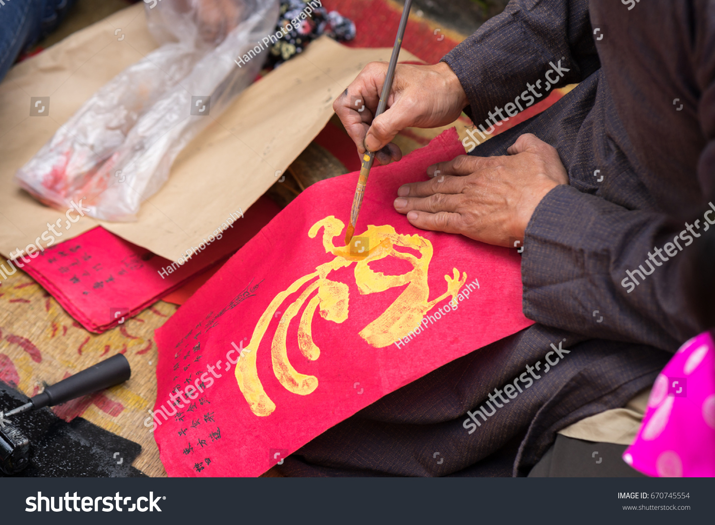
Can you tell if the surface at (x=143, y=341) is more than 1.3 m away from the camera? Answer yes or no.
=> No
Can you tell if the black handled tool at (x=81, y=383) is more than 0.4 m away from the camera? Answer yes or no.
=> Yes
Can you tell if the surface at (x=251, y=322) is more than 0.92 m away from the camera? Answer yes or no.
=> No
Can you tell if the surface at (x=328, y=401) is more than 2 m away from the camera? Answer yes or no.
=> No
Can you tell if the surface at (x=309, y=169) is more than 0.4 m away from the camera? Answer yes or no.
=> Yes
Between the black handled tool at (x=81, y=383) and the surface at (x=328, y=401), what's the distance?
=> 10.3 in
